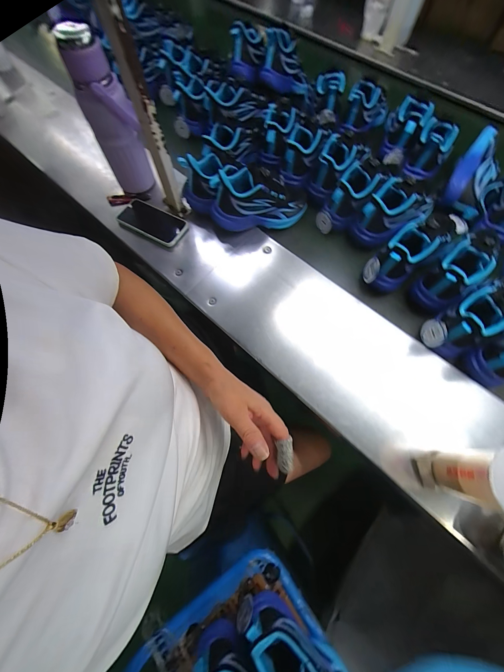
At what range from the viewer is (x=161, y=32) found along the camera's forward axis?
92.2cm

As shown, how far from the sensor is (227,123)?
0.59 metres

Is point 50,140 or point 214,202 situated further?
point 50,140

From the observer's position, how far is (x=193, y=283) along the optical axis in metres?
0.55

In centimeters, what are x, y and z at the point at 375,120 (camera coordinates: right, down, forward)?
(34.6, -60.5, 70.7)

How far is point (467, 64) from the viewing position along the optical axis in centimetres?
80.0

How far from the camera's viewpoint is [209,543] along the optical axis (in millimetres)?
911

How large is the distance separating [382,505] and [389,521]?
0.156 ft

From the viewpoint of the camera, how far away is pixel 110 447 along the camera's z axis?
7.11 inches

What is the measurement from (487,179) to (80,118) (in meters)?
1.14

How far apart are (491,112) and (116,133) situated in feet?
3.38

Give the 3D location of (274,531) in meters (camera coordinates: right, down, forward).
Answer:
(0.080, 0.708, 0.913)

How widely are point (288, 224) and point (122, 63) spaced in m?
0.39

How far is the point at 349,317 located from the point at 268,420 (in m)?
0.39

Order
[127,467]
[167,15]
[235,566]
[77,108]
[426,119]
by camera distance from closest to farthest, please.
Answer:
[127,467] → [235,566] → [426,119] → [77,108] → [167,15]

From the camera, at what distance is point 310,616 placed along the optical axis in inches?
19.10

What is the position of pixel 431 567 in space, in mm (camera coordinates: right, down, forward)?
(525, 677, 737)

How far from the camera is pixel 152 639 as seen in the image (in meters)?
0.47

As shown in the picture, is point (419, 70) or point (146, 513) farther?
point (419, 70)

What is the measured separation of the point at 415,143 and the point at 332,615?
132.4 centimetres

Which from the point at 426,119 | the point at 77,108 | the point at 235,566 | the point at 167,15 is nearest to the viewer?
the point at 235,566

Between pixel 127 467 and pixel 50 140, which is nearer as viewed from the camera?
pixel 127 467

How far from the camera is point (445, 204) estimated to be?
0.61m
